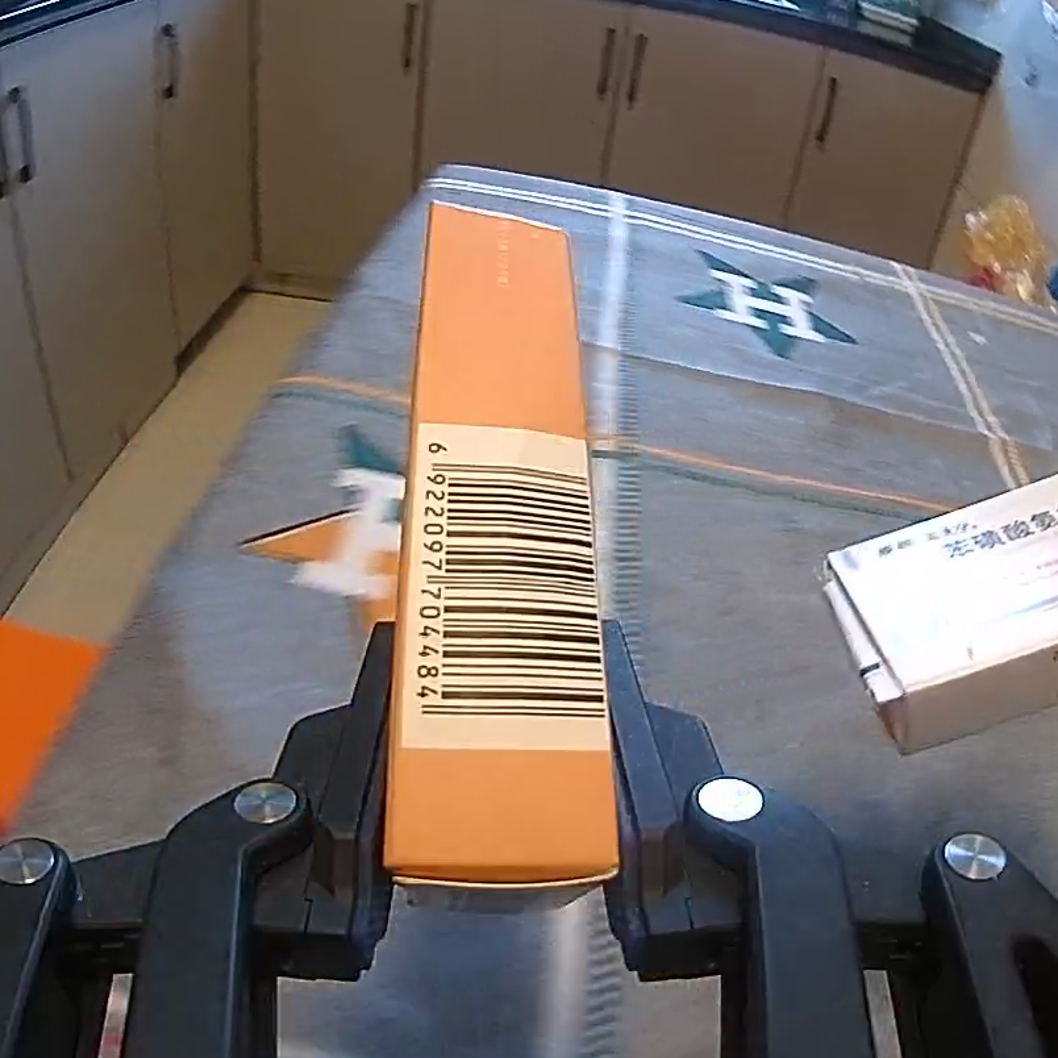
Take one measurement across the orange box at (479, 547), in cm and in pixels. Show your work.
Actual span ≈ 2.3 cm
Endpoints: (402, 547), (594, 547)
Span in pixels = 594 - 402 = 192 px
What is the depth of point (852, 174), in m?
1.395
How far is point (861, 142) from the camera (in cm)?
135.5
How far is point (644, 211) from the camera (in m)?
0.518
